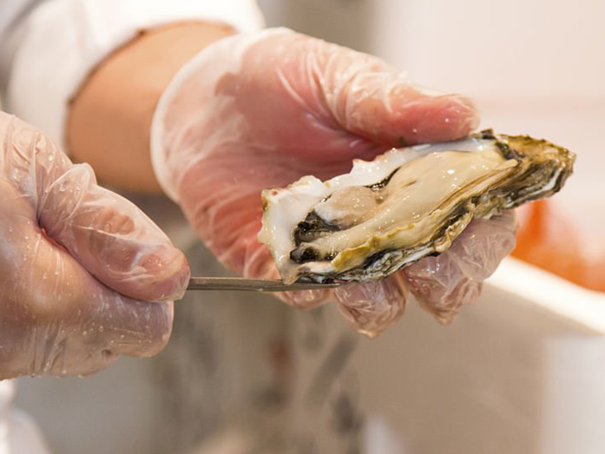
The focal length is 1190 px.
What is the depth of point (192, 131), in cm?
49.5
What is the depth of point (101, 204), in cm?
37.6
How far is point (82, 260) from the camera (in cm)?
38.1
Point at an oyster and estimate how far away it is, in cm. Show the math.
Location: (404, 206)
Edge pixels: (268, 247), (573, 154)
Apparent span = sqrt((573 - 268)**2 + (247 - 154)**2) = 319 px
Physical span ~ 10.9 cm
Depth = focal length * physical span / apparent span = 1190 * 10.9 / 319 = 40.7 cm
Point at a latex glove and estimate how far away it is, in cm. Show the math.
Location: (303, 135)
Edge pixels: (173, 81), (496, 263)
Apparent span = sqrt((496 - 173)**2 + (263 - 81)**2) = 371 px
Physical span ~ 14.7 cm
Depth = focal length * physical span / apparent span = 1190 * 14.7 / 371 = 47.2 cm
